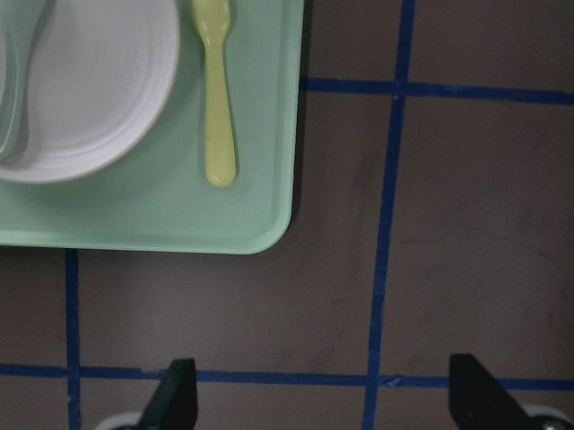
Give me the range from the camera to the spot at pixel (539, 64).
Approximately 31.2 cm.

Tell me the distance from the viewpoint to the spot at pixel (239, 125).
Approximately 31.1 cm.

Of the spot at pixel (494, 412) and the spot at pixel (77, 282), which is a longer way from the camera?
The spot at pixel (77, 282).

